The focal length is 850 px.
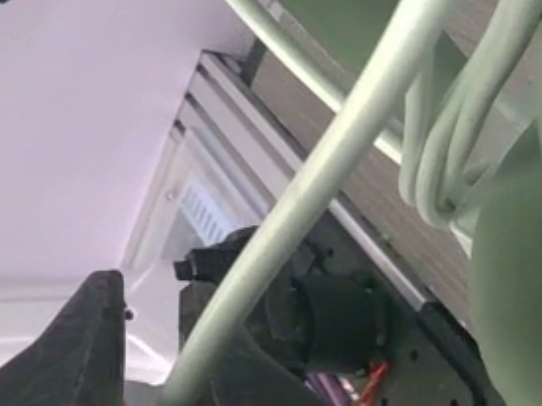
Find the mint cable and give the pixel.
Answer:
(364, 110)

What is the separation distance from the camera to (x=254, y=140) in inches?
27.34

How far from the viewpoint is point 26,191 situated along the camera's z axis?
2.521 ft

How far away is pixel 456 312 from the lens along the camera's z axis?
1.690ft

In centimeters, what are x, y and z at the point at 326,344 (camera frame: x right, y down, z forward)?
(3.1, 8.4, 51.6)

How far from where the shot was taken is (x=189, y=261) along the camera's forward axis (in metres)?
0.47

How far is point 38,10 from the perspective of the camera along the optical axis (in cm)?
66.9

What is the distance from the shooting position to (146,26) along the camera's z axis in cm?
72.8

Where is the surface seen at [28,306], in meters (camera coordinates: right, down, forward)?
(-0.131, 0.056, 0.444)

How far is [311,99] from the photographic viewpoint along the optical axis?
0.64 m

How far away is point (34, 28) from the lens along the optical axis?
0.68 m
